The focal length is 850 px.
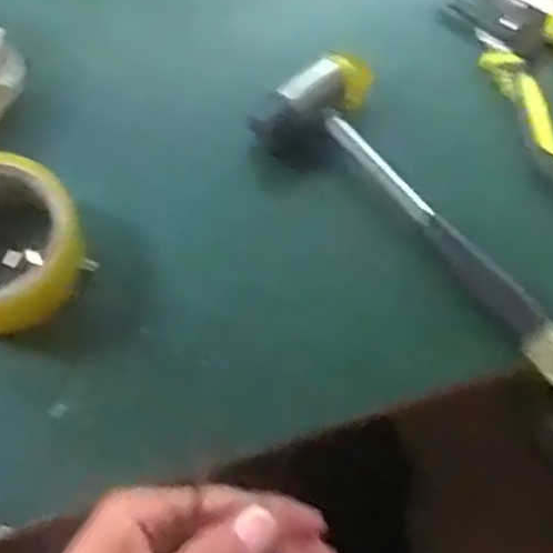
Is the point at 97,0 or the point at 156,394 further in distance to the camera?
the point at 97,0

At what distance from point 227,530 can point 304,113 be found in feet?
0.885

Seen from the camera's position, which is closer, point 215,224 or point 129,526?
point 129,526

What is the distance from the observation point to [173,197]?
516mm

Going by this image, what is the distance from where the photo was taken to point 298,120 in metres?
0.516

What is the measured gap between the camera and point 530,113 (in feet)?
1.735

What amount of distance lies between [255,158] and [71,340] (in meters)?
0.157

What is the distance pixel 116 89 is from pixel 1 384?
8.06 inches

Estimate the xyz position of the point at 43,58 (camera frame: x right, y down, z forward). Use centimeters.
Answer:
(-15.5, -14.5, 56.8)

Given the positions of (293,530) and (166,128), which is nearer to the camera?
(293,530)

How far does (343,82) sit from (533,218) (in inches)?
5.55

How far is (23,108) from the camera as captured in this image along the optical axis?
0.554 meters

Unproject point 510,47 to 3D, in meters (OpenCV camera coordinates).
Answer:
(0.151, -0.148, 0.555)

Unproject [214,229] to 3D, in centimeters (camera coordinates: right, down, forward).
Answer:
(-3.7, -2.8, 51.0)

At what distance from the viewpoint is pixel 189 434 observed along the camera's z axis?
0.501 meters

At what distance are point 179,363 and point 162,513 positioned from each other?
0.506 ft

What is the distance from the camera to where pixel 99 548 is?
1.126ft

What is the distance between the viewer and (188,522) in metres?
0.351

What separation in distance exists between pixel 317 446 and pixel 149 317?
121 mm

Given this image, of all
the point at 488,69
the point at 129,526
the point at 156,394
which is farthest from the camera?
the point at 488,69

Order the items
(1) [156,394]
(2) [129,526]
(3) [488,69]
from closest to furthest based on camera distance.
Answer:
(2) [129,526] → (1) [156,394] → (3) [488,69]

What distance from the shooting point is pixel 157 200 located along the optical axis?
0.515m

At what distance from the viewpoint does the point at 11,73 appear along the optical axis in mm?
537
